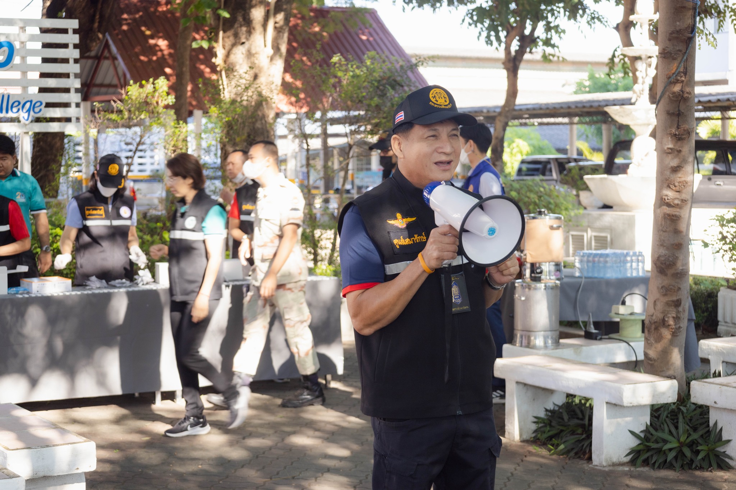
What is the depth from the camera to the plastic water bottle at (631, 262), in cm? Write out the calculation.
Opposite edges: (631, 250), (632, 276)
Actual span across the line of sight ≈ 23.3 cm
Span in the image = √((632 - 631)² + (276 - 250)²) = 26 px
Focal length ≈ 810 px
Distance = focal length · actual span / span in the image = 810 · 23.3 / 26 = 725.9 cm
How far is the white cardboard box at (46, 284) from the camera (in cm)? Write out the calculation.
Opposite edges: (21, 285), (71, 283)
Actual span across the line of sight ≈ 38.4 cm
Span in the image = √((71 - 21)² + (285 - 283)²) = 50 px
Distance = focal length · actual span / span in the image = 810 · 38.4 / 50 = 622.1 cm
